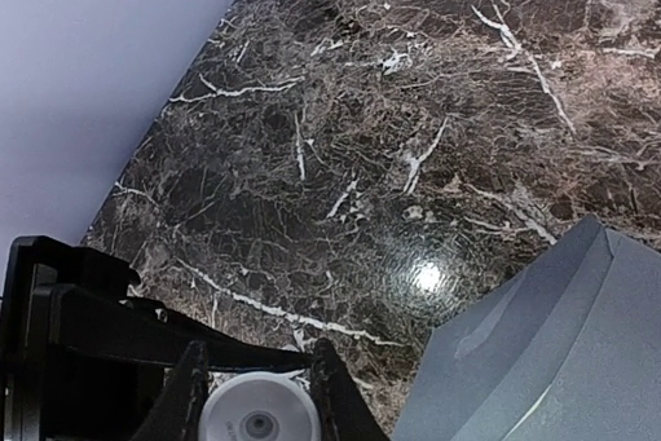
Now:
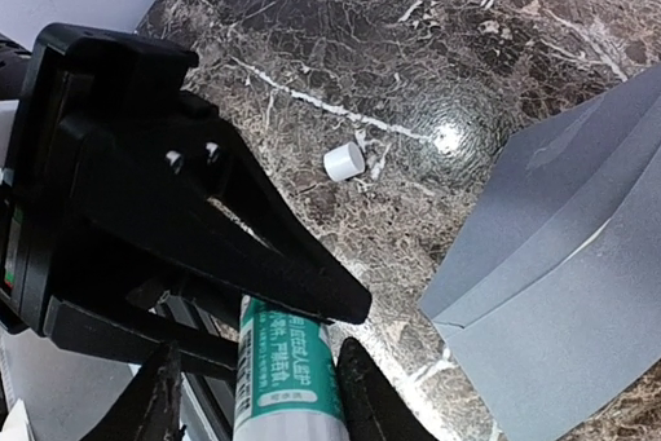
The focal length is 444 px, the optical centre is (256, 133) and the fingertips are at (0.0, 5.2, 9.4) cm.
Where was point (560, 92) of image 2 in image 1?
[488, 268]
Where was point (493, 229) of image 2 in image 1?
[431, 416]
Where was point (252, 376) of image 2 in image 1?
out of view
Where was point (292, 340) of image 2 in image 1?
out of view
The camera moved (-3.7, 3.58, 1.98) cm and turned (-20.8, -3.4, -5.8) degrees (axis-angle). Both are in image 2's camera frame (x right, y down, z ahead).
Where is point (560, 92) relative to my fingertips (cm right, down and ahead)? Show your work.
Same point in image 1: (488, 268)
Lens distortion: too large to triangulate
Depth ≈ 24.0 cm
Right of the camera ≈ 19.6 cm
Down from the camera ≈ -2.6 cm
Offset = (right, down, depth) − fingertips = (19.6, -2.6, 24.0) − (0.0, 5.2, 9.4) = (19.6, -7.8, 14.6) cm
Would closing now pinch that exact spot? no
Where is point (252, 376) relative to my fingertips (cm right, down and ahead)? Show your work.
Same point in image 1: out of view, so can't triangulate
Depth ≈ 8.4 cm
Right of the camera ≈ -0.1 cm
Down from the camera ≈ 5.1 cm
Offset = (right, down, depth) − fingertips = (-0.1, 5.1, 8.4) − (0.0, 5.2, 9.4) = (-0.1, -0.1, -1.0) cm
Would closing now pinch that exact spot? yes
